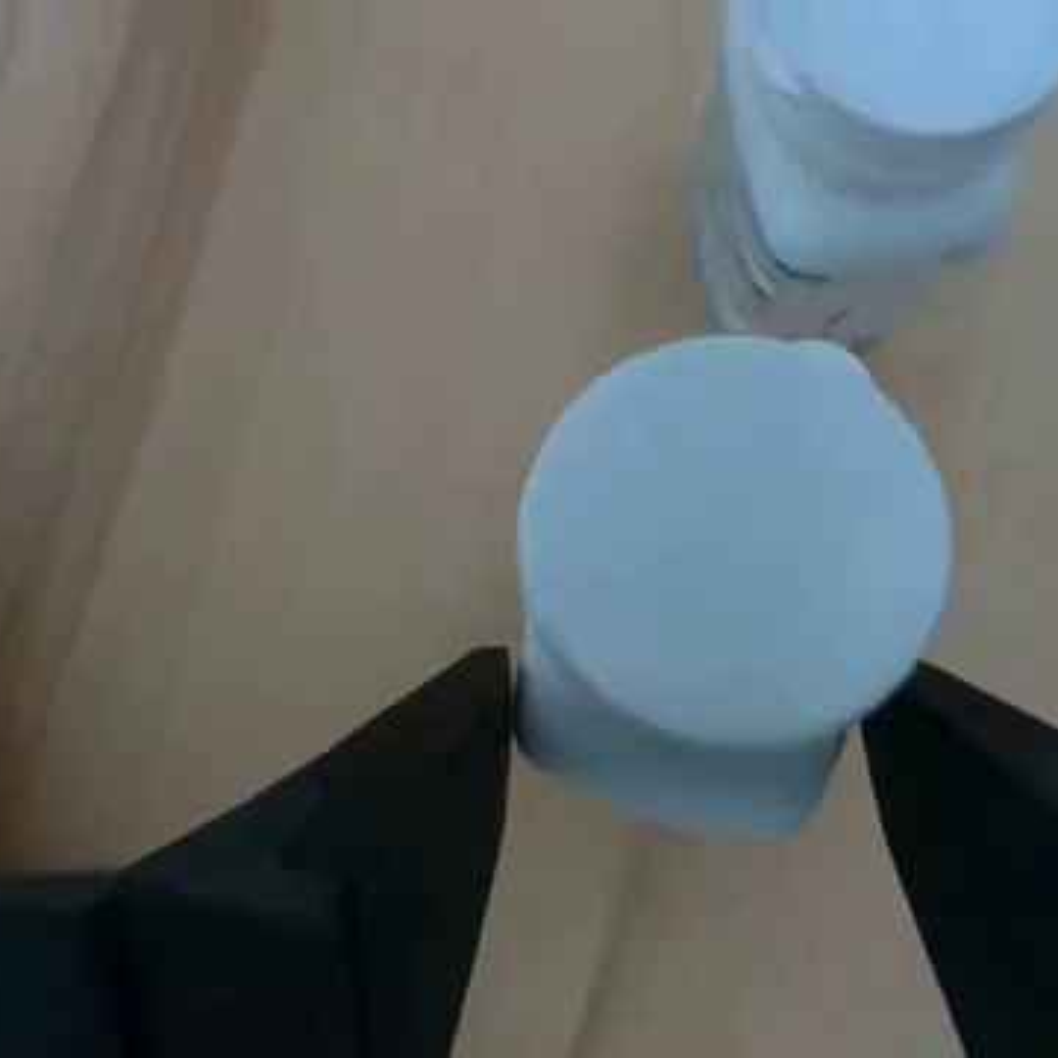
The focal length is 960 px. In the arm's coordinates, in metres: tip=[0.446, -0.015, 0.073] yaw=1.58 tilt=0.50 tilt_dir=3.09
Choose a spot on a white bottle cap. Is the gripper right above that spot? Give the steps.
White bottle cap: at (733, 504)
Going straight down, the gripper lands at: (705, 704)
Offset right in the picture ≈ -0.001 m
Offset up in the picture ≈ 0.018 m
Picture right, in the arm's axes = (cos(yaw), sin(yaw)) = (cos(1.58), sin(1.58)) = (-0.009, 1.000)
Picture up, in the arm's axes = (-sin(yaw), cos(yaw)) = (-1.000, -0.009)
Move = offset right × picture right + offset up × picture up = -0.001 × (-0.009, 1.000) + 0.018 × (-1.000, -0.009) = (-0.018, -0.001) m
Target = tip + move = (0.446, -0.015) + (-0.018, -0.001) = (0.428, -0.016) m
Distance to move = √((-0.018)² + (-0.001)²) = 0.018 m
Lined up (within 0.02 m)? 0.018 < 0.02, so yes
